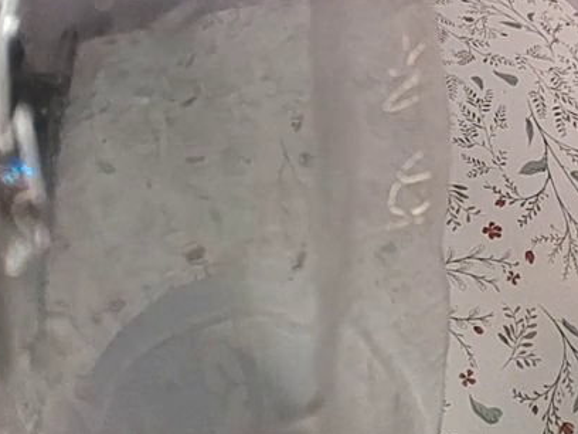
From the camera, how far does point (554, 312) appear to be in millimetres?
340

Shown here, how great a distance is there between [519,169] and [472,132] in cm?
6.0

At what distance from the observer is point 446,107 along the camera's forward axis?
462mm

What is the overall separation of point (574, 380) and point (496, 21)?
1.482ft

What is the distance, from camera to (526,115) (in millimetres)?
458

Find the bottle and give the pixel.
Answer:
(183, 182)

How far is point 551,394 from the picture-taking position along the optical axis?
305 millimetres

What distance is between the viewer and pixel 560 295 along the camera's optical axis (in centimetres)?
34.8

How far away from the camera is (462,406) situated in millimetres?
308

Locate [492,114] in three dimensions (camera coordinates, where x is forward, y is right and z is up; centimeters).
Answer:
(46.1, 21.1, 10.1)

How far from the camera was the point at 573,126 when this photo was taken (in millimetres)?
447

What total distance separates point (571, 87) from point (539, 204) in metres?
0.19

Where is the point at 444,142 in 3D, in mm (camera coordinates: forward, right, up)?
(433, 145, 67)

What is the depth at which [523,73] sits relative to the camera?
1.630 feet

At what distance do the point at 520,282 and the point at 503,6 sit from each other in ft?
1.37
